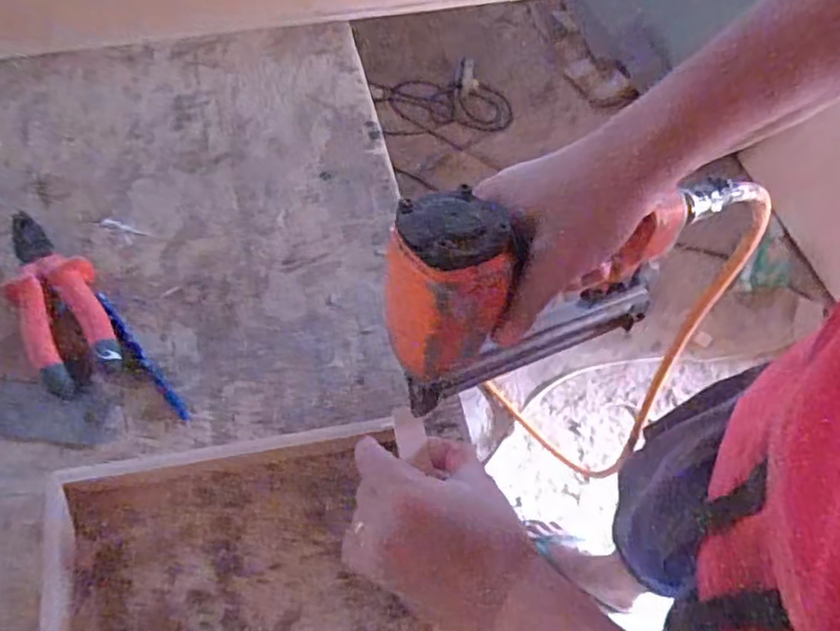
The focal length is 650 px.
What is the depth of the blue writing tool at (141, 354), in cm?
50.4
